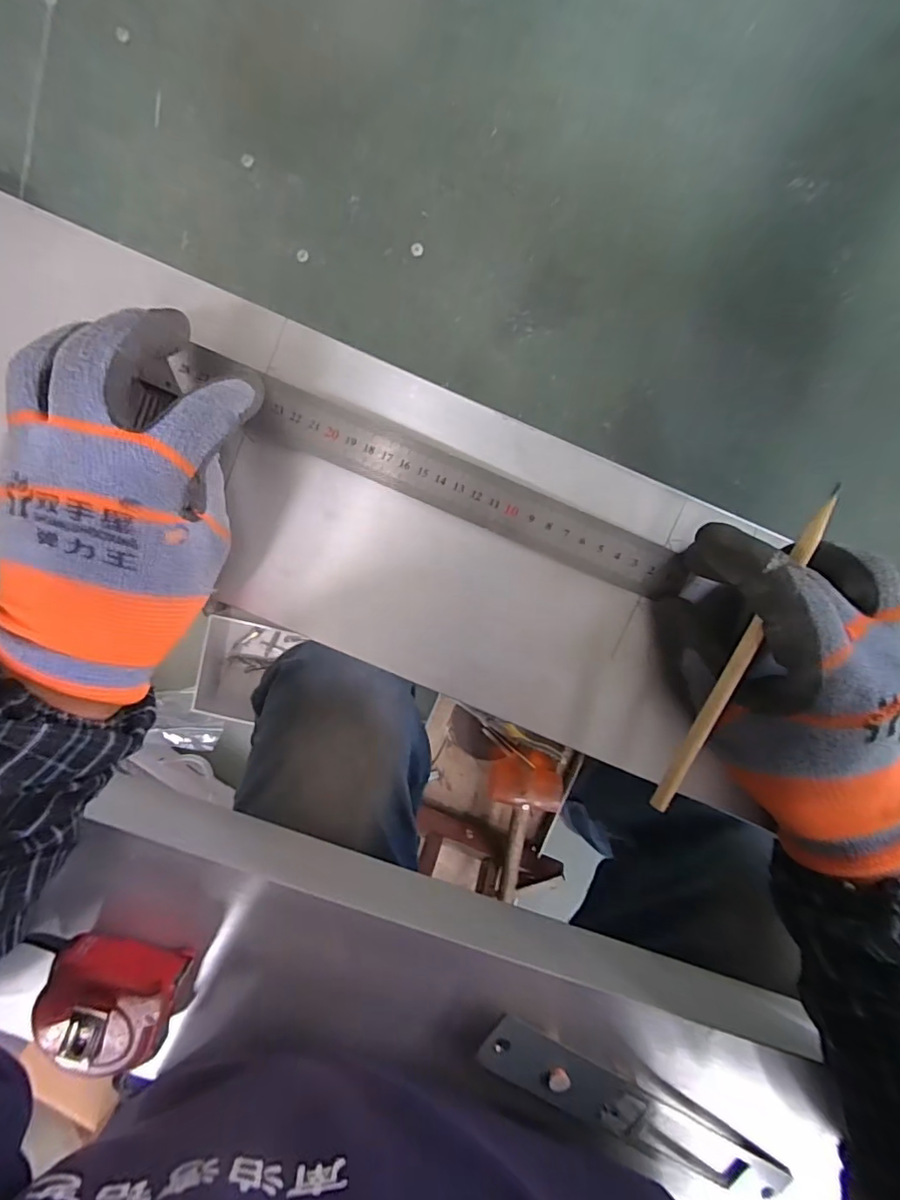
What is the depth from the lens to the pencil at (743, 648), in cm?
24.3
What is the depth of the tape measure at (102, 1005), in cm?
29.4
